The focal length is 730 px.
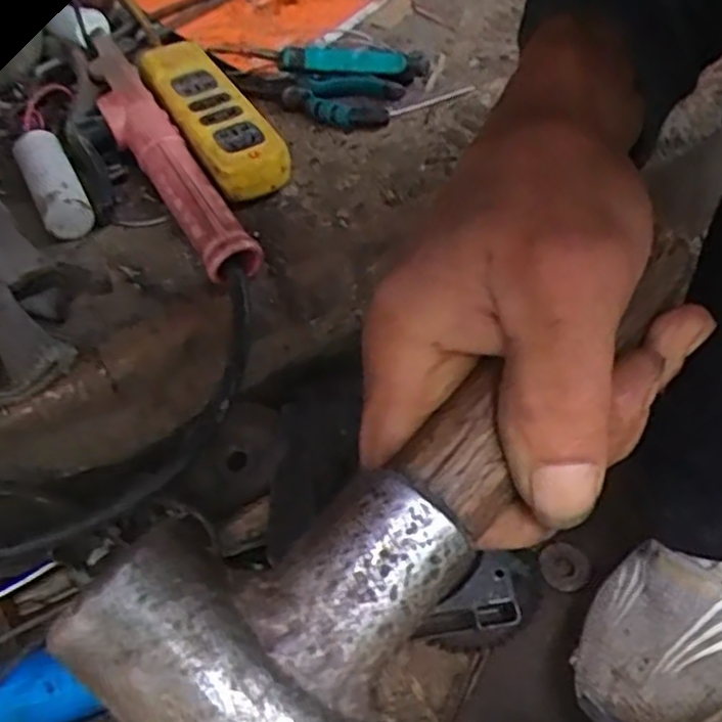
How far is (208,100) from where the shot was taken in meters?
0.58

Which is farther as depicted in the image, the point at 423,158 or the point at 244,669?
the point at 423,158

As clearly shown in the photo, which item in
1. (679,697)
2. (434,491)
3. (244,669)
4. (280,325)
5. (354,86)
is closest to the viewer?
(244,669)

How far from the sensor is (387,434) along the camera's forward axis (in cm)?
19.4

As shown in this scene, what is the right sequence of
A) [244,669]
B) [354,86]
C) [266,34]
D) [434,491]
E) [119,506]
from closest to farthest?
[244,669] → [434,491] → [119,506] → [354,86] → [266,34]

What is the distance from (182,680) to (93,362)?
365mm

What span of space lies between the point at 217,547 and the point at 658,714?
11.67 inches

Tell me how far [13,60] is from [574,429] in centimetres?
71.7

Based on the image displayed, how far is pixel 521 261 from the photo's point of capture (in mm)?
180

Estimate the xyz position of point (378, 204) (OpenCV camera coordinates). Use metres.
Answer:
(0.014, -0.119, 0.557)

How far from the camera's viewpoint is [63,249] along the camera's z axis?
53.6cm

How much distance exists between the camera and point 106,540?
18.89 inches

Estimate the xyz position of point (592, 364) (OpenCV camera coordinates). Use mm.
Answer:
(54, 1, 171)

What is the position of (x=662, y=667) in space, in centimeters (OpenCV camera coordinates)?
(16.6, 16.9, 40.4)

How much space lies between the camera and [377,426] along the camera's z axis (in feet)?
0.65

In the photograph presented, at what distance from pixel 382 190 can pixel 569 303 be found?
0.41 metres

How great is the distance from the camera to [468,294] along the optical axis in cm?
18.6

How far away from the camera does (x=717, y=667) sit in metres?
0.40

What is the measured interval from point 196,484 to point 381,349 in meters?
0.37

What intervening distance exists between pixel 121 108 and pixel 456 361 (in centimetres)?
49.1

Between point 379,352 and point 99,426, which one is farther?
point 99,426

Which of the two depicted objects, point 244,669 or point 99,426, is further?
point 99,426

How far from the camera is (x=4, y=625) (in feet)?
1.54
